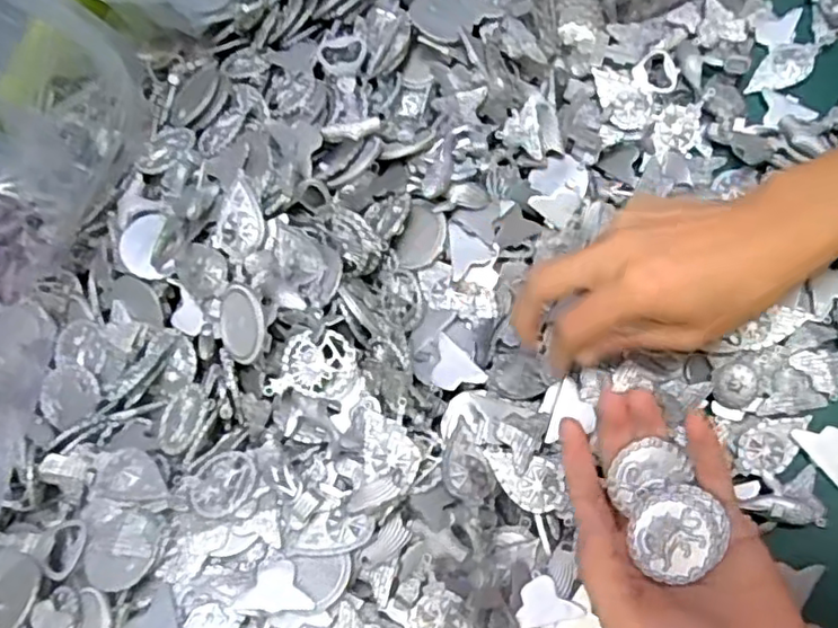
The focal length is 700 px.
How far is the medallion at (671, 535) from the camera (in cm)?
29.8
